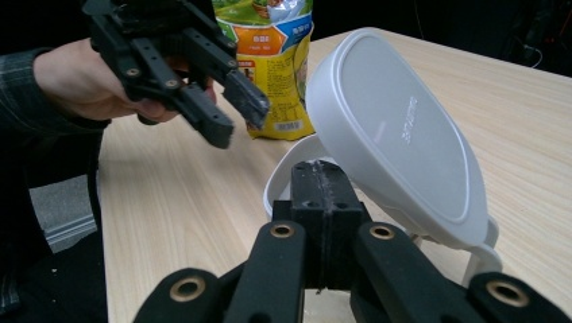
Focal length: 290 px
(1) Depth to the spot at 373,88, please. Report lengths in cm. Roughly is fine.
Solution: About 10 cm.
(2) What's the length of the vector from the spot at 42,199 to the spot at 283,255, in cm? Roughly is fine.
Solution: It's about 163 cm.
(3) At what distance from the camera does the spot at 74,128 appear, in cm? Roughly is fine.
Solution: It's about 28 cm away.
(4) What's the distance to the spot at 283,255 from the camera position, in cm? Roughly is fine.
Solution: The spot at 283,255 sits about 6 cm away.
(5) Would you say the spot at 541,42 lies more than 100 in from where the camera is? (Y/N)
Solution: N
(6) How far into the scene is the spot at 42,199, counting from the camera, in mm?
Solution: I'd say 1279 mm.
